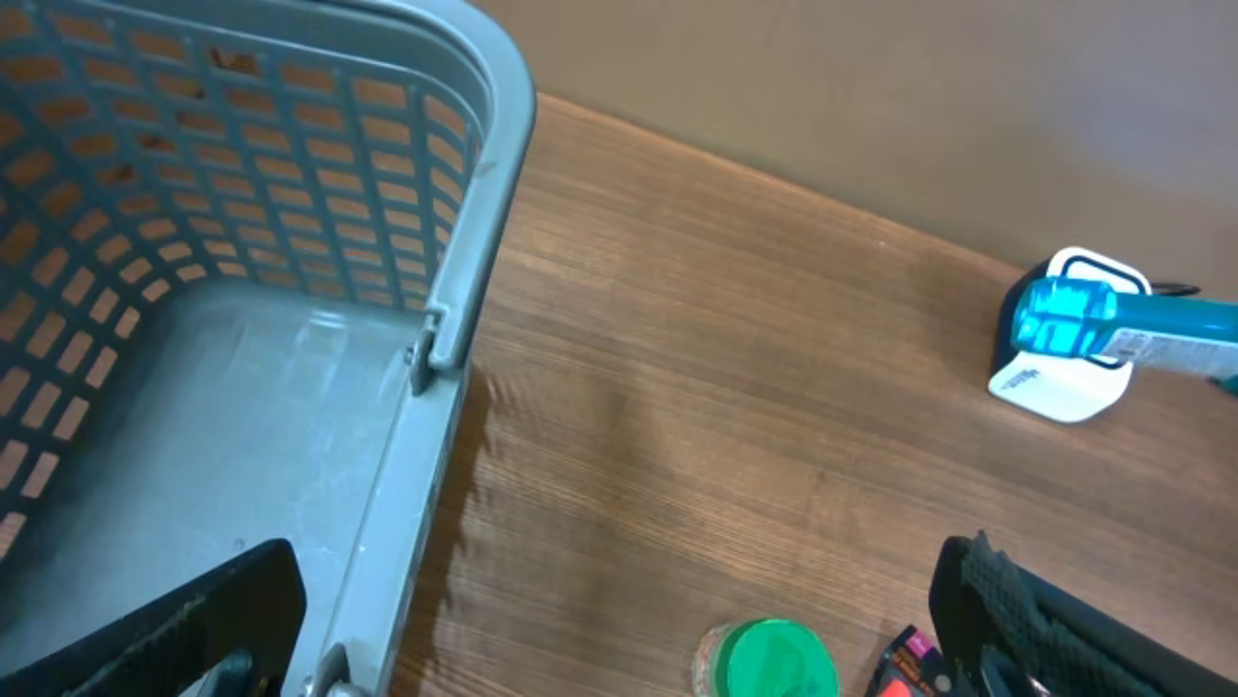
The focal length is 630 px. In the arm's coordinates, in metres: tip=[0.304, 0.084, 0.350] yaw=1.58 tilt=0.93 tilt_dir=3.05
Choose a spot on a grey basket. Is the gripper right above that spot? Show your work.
Grey basket: at (264, 146)
Going straight down, the gripper lands at: (547, 643)
Error right in the picture ≈ -0.171 m
Error up in the picture ≈ 0.236 m
Picture right, in the arm's axes = (cos(yaw), sin(yaw)) = (cos(1.58), sin(1.58)) = (-0.009, 1.000)
Picture up, in the arm's axes = (-sin(yaw), cos(yaw)) = (-1.000, -0.009)
Move = error right × picture right + error up × picture up = -0.171 × (-0.009, 1.000) + 0.236 × (-1.000, -0.009) = (-0.234, -0.173) m
New position = tip + move = (0.304, 0.084) + (-0.234, -0.173) = (0.070, -0.089) m
Distance to move = √((-0.234)² + (-0.173)²) = 0.291 m
Lined up (within 0.02 m)? 0.291 ≥ 0.02, so no
